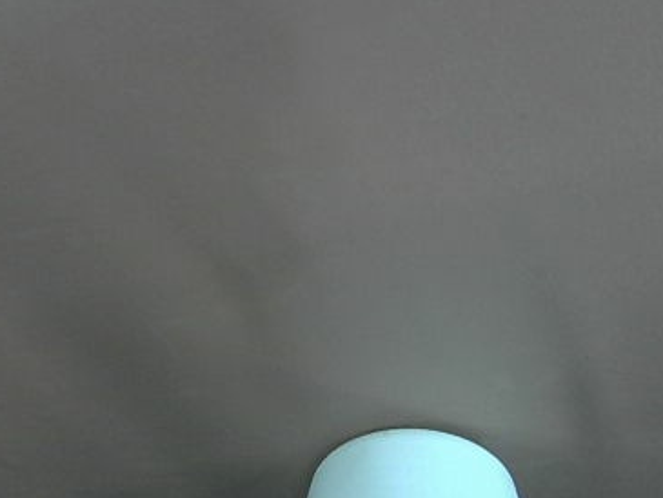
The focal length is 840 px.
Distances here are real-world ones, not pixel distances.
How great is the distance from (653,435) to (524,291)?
63 mm

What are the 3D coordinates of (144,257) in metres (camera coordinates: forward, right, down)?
(0.195, -0.043, 0.002)

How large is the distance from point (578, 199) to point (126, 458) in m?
0.150

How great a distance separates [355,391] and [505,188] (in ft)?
0.240

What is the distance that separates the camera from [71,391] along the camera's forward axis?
22.9 cm

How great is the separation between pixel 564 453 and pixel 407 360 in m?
0.055

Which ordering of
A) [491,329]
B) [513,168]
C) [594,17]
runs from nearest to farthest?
[594,17] → [513,168] → [491,329]

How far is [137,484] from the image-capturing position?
0.254m

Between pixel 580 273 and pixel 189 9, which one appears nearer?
pixel 189 9

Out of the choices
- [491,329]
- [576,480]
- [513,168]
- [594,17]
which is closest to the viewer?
[594,17]

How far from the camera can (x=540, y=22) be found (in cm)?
15.2

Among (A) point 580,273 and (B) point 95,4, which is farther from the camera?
(A) point 580,273

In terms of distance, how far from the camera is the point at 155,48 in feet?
0.529

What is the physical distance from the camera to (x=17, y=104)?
0.172m

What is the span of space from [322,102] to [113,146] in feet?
0.149

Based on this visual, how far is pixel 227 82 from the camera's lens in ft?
0.541

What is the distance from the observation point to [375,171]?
0.175m

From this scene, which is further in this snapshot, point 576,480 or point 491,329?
point 576,480

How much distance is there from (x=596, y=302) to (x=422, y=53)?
74mm

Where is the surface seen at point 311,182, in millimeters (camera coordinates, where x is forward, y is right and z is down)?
(178, -4, -14)

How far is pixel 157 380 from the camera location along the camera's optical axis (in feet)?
0.732

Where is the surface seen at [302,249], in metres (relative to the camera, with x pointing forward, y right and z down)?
(0.190, -0.007, 0.000)

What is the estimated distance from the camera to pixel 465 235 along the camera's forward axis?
0.603 ft
